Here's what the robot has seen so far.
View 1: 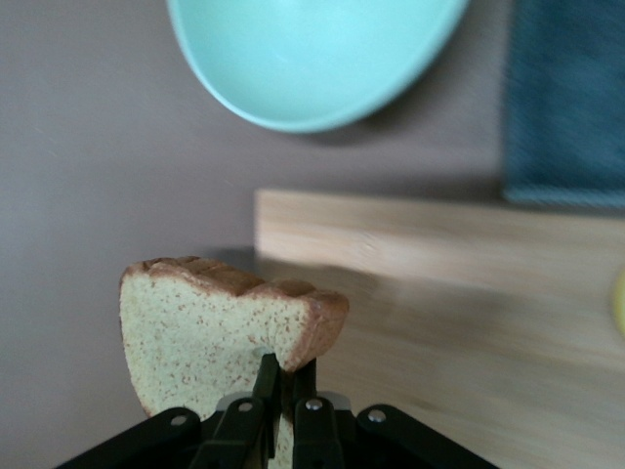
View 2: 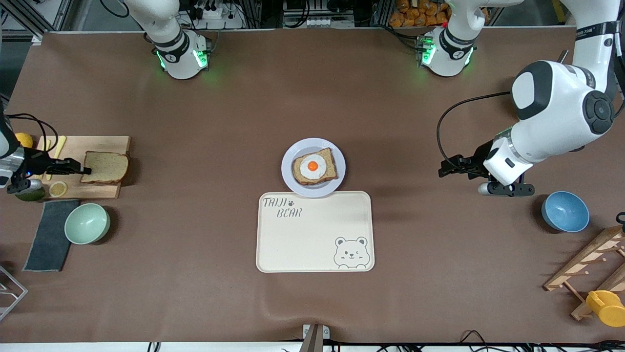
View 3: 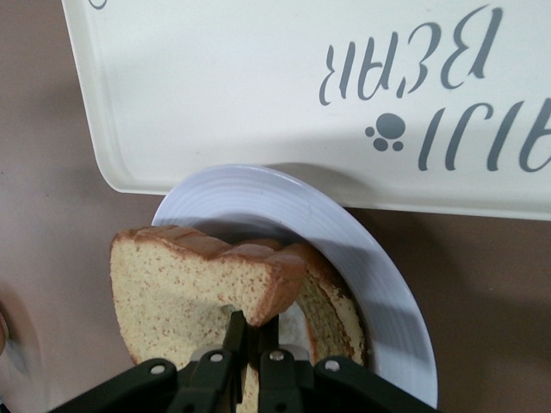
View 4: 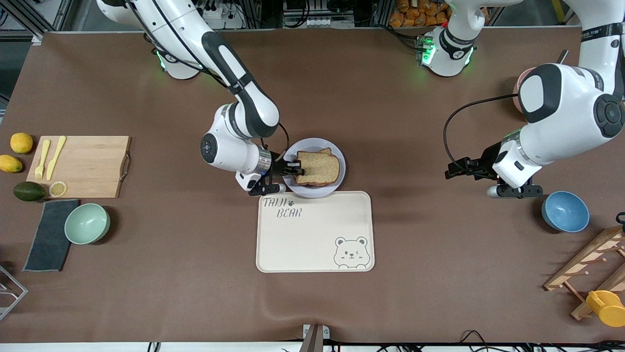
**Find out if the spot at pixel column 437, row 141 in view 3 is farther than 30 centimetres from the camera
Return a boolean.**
false

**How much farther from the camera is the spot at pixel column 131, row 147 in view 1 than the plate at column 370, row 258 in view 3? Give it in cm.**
13

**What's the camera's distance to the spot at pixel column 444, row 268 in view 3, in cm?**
17

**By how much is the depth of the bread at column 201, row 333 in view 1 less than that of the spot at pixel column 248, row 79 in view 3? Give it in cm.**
3

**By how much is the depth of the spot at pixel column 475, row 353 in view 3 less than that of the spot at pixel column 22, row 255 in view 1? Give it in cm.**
21

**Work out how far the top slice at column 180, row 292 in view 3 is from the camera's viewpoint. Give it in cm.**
17

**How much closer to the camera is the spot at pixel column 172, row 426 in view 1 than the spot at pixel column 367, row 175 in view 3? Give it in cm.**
7

